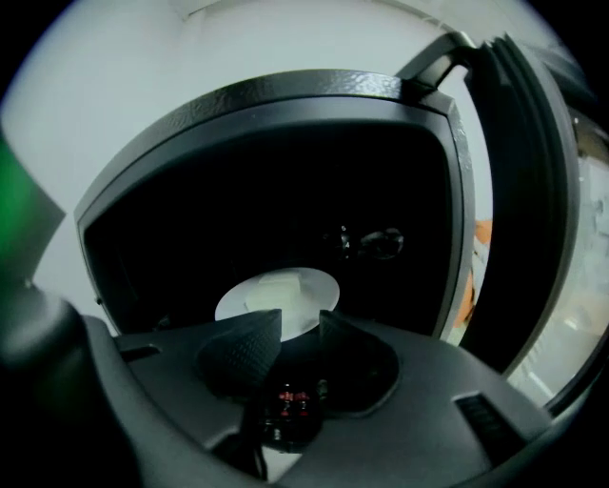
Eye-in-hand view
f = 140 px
<question>Report the depth value at point (264, 111). Report lengths in m.</question>
<answer>0.046 m</answer>
<question>Give me the depth of point (266, 137). Report lengths in m.</question>
<answer>0.057 m</answer>
<question>What is the depth value of point (202, 133), in m?</question>
<answer>0.047 m</answer>
<question>Depth estimate for point (280, 121), please. Report lengths in m.</question>
<answer>0.049 m</answer>
<question>Depth of point (275, 121) from the viewer, in m?</question>
<answer>0.049 m</answer>
<question>depth from camera for point (241, 116)
Report lengths in m.</question>
<answer>0.046 m</answer>
